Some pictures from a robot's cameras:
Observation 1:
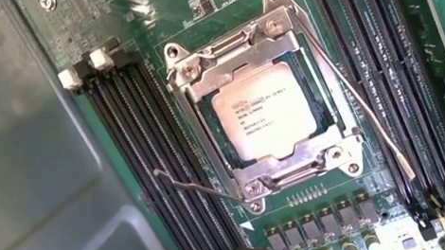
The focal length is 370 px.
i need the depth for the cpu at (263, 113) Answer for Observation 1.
183 mm

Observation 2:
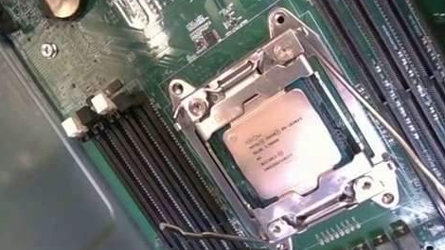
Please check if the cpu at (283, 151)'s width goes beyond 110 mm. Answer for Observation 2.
No

